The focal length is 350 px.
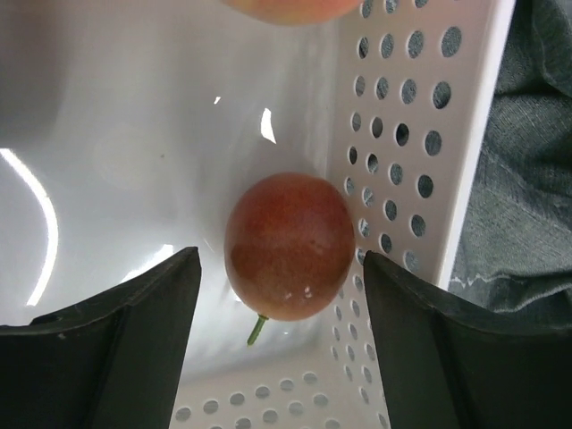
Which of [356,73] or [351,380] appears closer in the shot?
[356,73]

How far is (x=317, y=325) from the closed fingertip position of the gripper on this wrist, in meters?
0.09

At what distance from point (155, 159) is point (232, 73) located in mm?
50

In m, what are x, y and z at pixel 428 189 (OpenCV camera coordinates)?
(0.050, -0.010, 0.123)

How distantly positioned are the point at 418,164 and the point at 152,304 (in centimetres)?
9.5

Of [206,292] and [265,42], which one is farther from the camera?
[206,292]

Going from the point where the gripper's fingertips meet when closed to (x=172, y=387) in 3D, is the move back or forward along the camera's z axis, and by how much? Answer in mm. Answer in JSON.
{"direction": "back", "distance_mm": 38}

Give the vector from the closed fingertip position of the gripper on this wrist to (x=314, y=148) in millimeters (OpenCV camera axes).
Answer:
(16, -50, 24)

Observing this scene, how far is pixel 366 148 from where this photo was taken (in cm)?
14.8

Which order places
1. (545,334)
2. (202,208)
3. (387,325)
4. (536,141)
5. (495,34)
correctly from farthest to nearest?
(536,141) → (202,208) → (387,325) → (495,34) → (545,334)

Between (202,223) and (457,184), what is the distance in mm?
113

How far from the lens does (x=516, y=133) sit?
18.8cm

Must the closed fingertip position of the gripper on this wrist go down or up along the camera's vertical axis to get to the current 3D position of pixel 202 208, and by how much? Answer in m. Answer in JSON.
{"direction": "up", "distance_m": 0.020}

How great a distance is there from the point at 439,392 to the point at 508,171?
0.442 ft

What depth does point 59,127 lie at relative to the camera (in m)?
0.14

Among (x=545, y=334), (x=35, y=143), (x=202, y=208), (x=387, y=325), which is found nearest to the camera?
(x=545, y=334)

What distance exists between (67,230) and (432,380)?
0.15m

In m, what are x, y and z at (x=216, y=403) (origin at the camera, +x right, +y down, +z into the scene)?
(-0.039, 0.104, 0.194)

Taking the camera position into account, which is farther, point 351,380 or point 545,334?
point 351,380

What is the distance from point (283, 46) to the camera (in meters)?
0.15

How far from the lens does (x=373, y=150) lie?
0.14 meters

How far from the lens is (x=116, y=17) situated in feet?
0.41

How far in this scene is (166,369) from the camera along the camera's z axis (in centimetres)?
10.5

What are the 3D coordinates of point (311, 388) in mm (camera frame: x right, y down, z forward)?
(15, 101, 204)

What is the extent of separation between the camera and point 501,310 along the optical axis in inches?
8.77

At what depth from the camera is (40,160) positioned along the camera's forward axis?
0.14 meters

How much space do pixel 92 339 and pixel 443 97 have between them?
0.11 m
